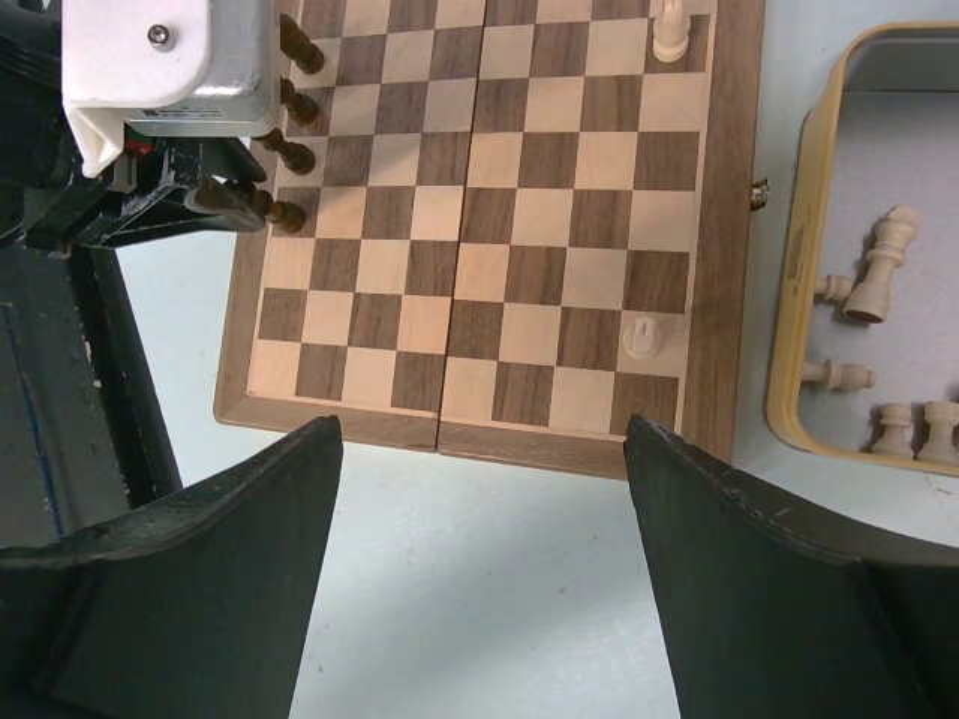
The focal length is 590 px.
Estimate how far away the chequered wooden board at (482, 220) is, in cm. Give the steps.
Real size ≈ 22.0 cm
Opposite edges: (299, 203), (696, 241)
Size in pixels = √((696 − 299)² + (241 − 203)²) = 399 px
Distance = focal length × real size / size in pixels = 590 × 22.0 / 399 = 32.5 cm
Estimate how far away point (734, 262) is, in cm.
27.6
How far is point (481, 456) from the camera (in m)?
0.299
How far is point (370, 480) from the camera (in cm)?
34.0
